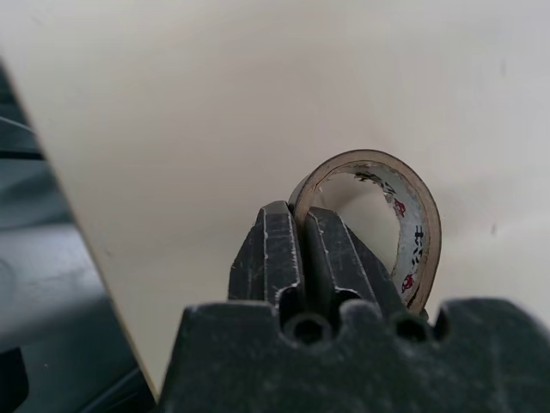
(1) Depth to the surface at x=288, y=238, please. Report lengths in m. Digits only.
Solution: 0.079
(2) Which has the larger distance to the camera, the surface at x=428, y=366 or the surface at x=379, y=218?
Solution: surface at x=379, y=218
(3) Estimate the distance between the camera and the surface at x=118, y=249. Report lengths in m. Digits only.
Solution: 0.108
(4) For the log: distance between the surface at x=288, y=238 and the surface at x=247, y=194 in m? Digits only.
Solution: 0.034
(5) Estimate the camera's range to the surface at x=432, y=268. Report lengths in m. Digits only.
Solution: 0.104
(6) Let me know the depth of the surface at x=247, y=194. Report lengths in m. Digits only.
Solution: 0.109
